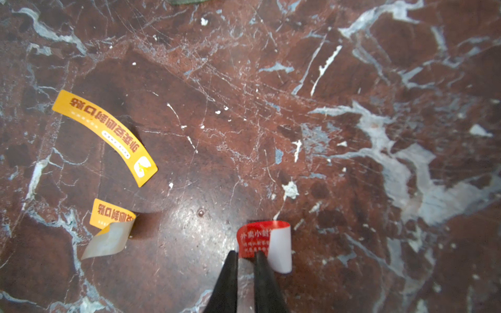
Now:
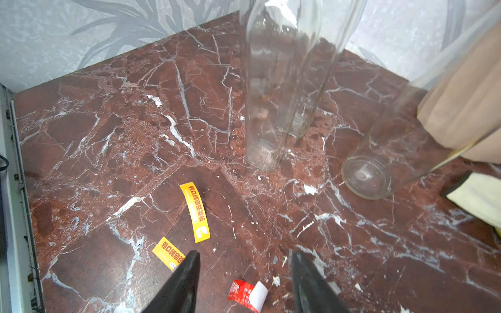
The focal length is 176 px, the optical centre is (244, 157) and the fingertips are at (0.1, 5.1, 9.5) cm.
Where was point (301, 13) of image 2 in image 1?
out of view
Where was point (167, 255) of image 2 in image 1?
[111, 221]
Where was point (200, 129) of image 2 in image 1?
out of view
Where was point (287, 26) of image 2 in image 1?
out of view
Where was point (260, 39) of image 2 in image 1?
out of view
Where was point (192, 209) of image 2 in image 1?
[112, 140]
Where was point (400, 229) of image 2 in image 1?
out of view
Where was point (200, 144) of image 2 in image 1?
[86, 24]
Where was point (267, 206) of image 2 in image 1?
[236, 67]
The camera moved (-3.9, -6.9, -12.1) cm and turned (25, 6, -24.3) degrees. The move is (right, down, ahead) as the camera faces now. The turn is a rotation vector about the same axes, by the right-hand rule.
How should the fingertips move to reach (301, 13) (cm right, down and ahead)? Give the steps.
In image 1: out of view, so can't triangulate
Depth: about 12.4 cm
Right of the camera: about 4.0 cm
Down from the camera: about -9.5 cm
Offset = (right, down, depth) - fingertips = (4.0, -9.5, 12.4) - (0.1, 5.1, 9.5) = (3.9, -14.6, 2.9) cm
Between the fingers? no
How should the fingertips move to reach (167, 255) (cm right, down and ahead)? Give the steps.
In image 1: (111, 221)
Lens distortion: small
With the camera's turn undone = (111, 221) rotated by (-25, -6, 24.3) degrees = (4, 245)
Parallax in x = 4 - 167 = -163 px
Pixels from centre = 4 - 244 = -240 px
Depth = (focal length * move right - pixels from centre * move ahead) / parallax = (176 * (-3.9) - (-240) * (-12.1)) / (-163) = (-686.4 - 2904) / (-163) = -3590.4 / (-163) = 22.0 cm
Right of the camera: about -9.6 cm
Down from the camera: about 11.4 cm
Offset = (right, down, depth) - fingertips = (-9.6, 11.4, 22.0) - (0.1, 5.1, 9.5) = (-9.7, 6.3, 12.5) cm
Between the fingers? no
